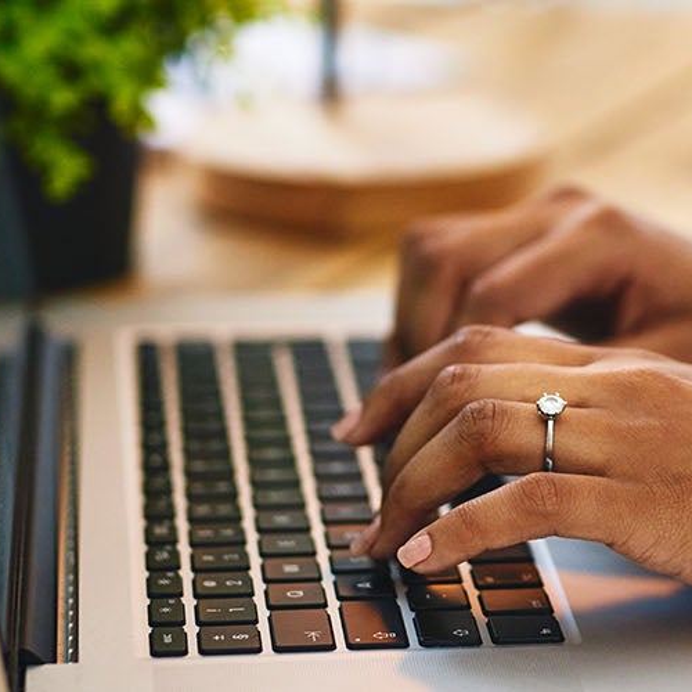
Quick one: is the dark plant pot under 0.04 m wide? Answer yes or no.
No.
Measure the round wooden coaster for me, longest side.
Roughly 0.19 m.
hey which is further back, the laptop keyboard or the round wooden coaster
The round wooden coaster.
